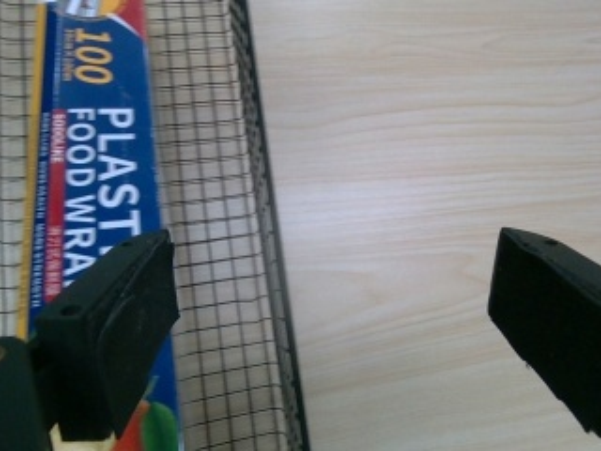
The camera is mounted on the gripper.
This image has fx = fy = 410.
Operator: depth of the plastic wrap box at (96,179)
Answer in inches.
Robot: Depth: 6.2 in.
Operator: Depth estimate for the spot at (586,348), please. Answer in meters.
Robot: I'd estimate 0.071 m.
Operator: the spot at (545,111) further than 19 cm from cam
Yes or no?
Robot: yes
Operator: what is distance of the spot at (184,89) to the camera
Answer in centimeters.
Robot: It's 26.8 cm away.
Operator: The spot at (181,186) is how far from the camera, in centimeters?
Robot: Close to 25.5 cm.
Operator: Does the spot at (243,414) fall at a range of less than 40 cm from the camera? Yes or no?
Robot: yes
